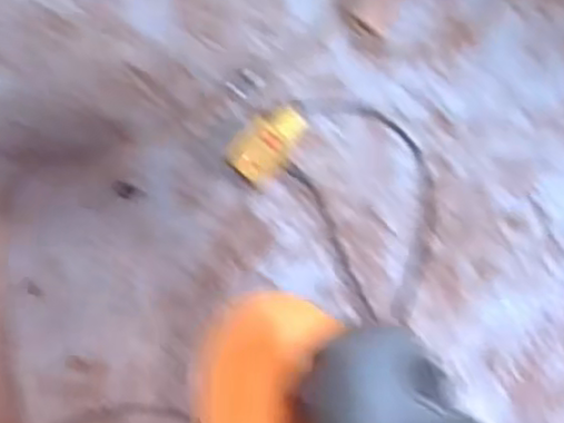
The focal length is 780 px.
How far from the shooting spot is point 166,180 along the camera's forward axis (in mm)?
1147

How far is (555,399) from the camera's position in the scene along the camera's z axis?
1.178 m

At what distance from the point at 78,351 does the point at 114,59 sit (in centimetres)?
43.2

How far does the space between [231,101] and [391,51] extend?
0.258 meters

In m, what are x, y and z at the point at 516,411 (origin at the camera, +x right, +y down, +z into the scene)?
(0.339, 0.290, 1.166)

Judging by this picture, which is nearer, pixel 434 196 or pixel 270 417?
pixel 270 417

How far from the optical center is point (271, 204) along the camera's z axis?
114.8cm

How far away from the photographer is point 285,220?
1152 mm

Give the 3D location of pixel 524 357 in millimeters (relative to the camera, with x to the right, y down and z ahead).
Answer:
(355, 215, 1180)

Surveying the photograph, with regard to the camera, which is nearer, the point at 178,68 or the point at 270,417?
the point at 270,417

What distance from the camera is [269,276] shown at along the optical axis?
114.0 cm

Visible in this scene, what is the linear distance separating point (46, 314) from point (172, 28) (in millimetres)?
459

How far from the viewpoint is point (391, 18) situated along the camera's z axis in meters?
1.185

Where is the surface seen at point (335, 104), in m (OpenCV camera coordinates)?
(0.079, -0.161, 1.172)

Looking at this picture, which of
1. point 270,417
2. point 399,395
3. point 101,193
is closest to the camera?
point 399,395

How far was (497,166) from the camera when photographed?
3.896 ft

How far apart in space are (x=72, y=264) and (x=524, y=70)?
73.8 cm

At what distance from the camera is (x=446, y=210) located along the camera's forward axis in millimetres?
1182

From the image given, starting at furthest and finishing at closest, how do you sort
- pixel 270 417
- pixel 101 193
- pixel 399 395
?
pixel 101 193 → pixel 270 417 → pixel 399 395

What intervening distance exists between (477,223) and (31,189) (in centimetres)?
66.0

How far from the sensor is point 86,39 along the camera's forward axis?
113.5cm

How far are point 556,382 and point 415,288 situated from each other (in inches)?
9.73

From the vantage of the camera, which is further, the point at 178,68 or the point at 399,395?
the point at 178,68
